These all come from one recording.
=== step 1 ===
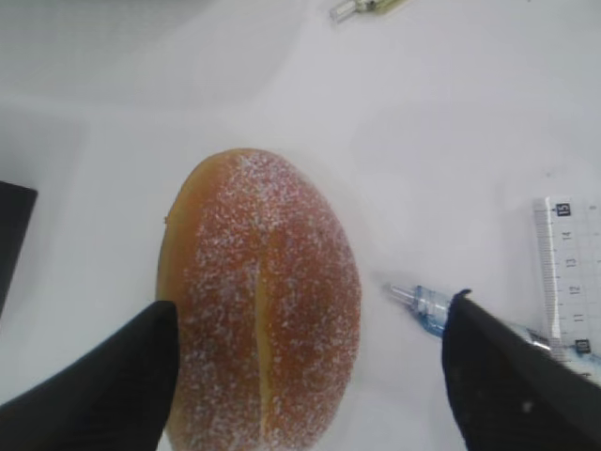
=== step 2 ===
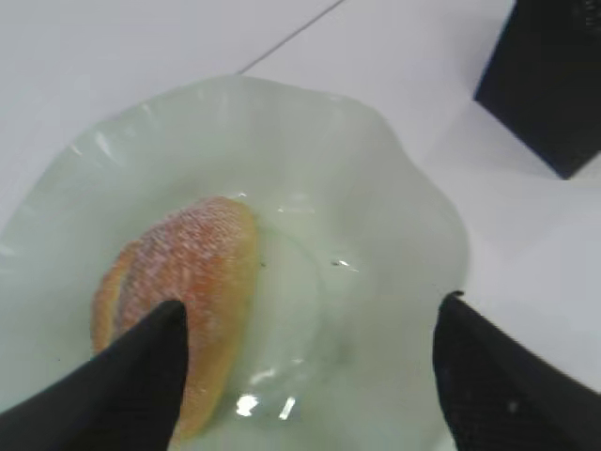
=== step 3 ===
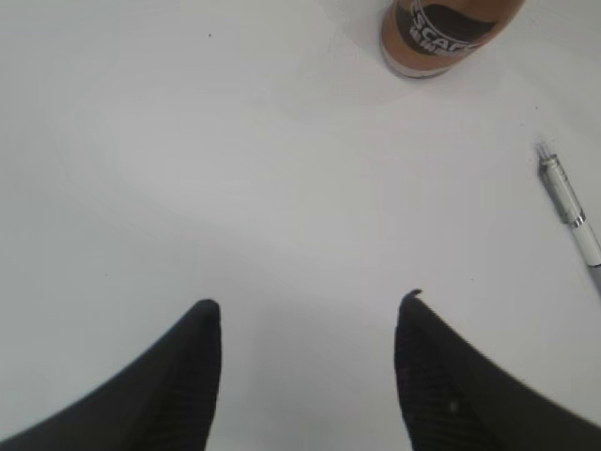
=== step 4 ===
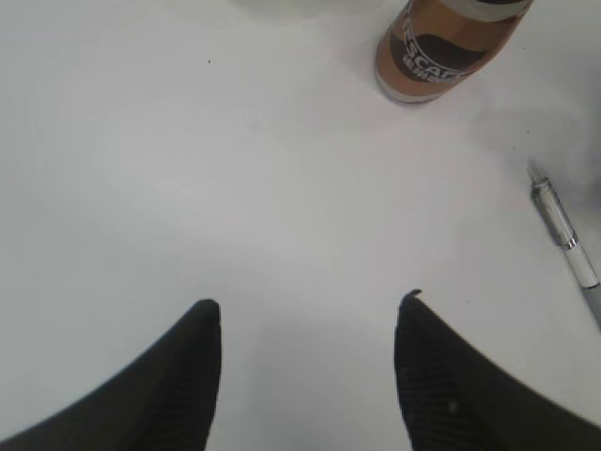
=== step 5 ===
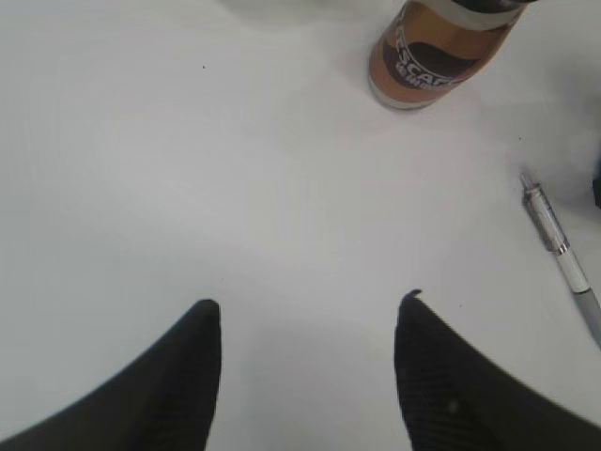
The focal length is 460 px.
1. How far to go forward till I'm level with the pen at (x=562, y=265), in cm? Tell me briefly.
20.1 cm or so.
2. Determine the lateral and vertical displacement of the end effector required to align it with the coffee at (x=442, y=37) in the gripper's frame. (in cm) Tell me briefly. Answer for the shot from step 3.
Go 7.3 cm right and 7.0 cm up.
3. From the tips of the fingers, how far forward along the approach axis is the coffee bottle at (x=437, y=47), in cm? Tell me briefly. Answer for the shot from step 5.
I'd say 16.0 cm.
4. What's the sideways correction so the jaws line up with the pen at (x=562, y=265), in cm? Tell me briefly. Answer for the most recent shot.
Roughly 18.6 cm right for the pen at (x=562, y=265).
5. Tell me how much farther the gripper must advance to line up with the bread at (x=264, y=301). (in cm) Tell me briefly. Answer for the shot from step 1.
0.8 cm.
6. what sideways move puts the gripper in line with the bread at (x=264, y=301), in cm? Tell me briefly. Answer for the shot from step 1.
I'd say 1.2 cm left.
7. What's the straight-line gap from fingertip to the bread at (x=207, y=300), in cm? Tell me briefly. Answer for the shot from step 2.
Distance is 8.1 cm.
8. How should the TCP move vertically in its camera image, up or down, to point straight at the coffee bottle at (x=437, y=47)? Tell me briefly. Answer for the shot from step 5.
Up.
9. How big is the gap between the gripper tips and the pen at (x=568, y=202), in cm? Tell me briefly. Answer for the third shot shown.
27.9 cm away.
